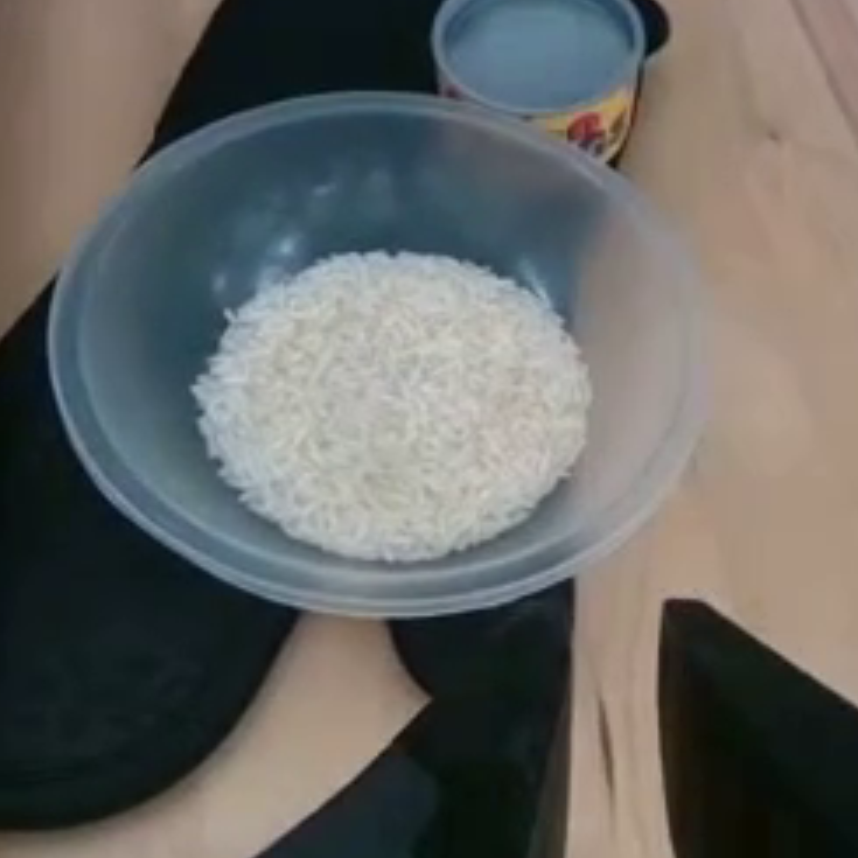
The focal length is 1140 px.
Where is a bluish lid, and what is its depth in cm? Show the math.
Location: (541, 29)
Edges: (432, 38), (642, 38)
Apparent size = 642 - 432 = 210 px
Actual size ≈ 6.6 cm
Depth = focal length * actual size / apparent size = 1140 * 6.6 / 210 = 35.8 cm
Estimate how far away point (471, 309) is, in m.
0.319
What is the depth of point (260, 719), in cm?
27.7
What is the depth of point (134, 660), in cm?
27.0
